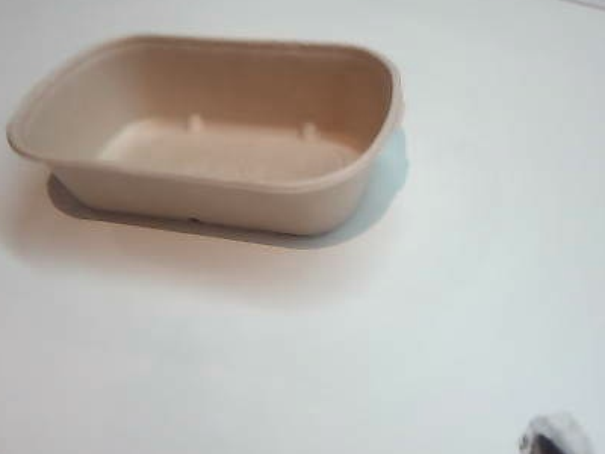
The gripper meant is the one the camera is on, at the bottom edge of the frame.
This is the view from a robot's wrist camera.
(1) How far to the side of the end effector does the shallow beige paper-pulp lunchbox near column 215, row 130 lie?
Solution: 0.063 meters to the left.
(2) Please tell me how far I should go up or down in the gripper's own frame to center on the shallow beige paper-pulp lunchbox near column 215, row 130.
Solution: 0.102 meters down.
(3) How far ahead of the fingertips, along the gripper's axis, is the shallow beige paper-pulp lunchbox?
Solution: Around 0.293 meters.
